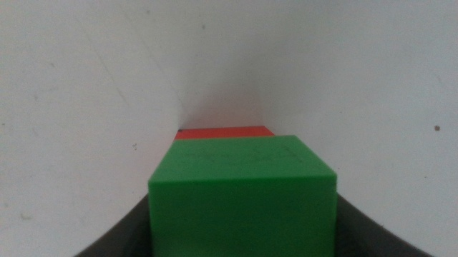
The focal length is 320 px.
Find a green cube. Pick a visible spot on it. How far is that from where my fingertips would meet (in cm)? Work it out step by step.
Where the fingertips would meet: at (242, 207), depth: about 11.9 cm
Green cube: at (244, 195), depth: about 9.4 cm
Ahead = object depth - fingertip depth = 9.4 - 11.9 = -2.5 cm
Right of the fingertips: about 0.0 cm
Down from the fingertips: about -1.0 cm
Distance = sqrt(ahead^2 + right^2 + down^2) = sqrt((-2.5)^2 + 0.0^2 + (-1.0)^2) = 2.7 cm
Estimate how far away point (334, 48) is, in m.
0.178
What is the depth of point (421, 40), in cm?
18.1
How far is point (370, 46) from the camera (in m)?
0.179
